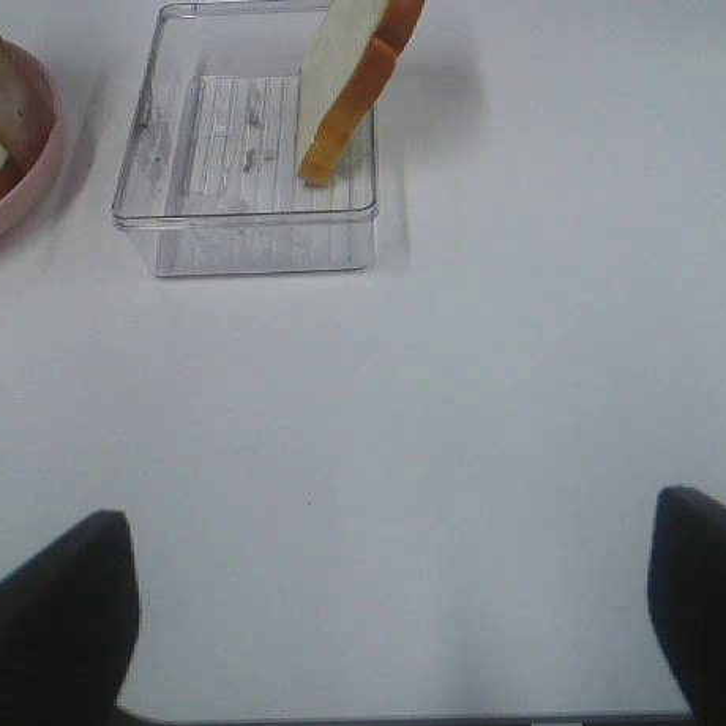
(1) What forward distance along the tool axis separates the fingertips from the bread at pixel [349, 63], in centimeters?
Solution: It's 33.9 centimeters.
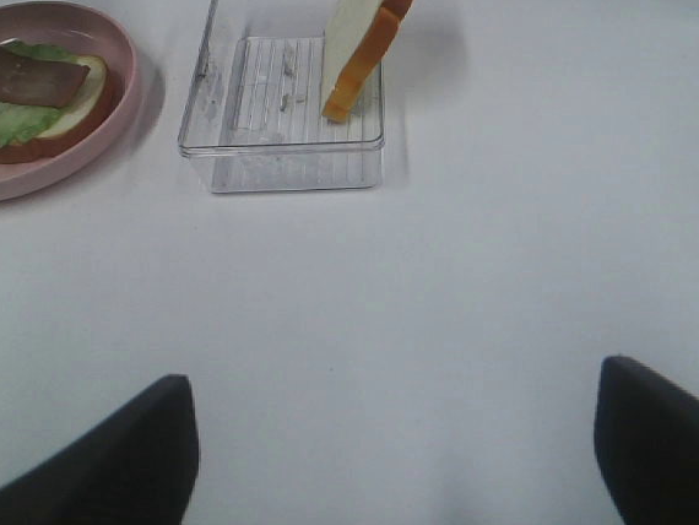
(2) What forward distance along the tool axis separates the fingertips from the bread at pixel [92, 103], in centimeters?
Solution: It's 36.3 centimeters.
